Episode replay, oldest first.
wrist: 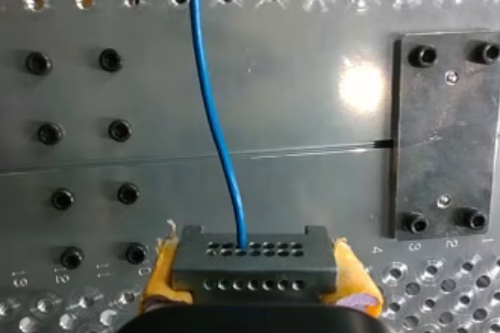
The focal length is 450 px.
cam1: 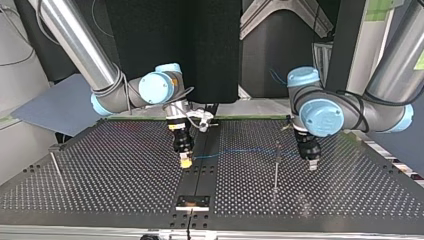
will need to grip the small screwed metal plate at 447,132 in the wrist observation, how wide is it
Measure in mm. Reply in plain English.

It measures about 52 mm.

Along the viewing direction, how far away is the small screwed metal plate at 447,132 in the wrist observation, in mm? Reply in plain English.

Roughly 220 mm.

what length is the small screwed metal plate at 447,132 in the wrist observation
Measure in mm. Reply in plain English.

About 100 mm, I think.

